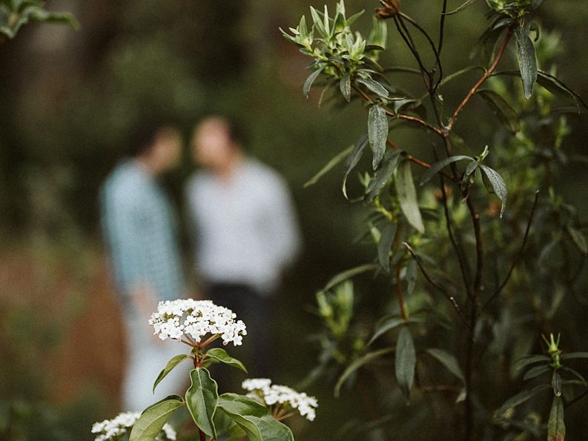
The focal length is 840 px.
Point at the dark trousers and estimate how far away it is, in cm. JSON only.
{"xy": [253, 337], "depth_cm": 364.6}
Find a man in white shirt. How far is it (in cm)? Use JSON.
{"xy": [240, 232], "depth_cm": 369.2}
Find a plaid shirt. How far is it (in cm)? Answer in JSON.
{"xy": [139, 232], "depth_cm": 351.0}
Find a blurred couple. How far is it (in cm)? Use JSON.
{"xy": [220, 244], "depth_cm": 370.0}
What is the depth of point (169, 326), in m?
1.590
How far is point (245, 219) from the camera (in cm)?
369.8
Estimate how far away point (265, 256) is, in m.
3.718
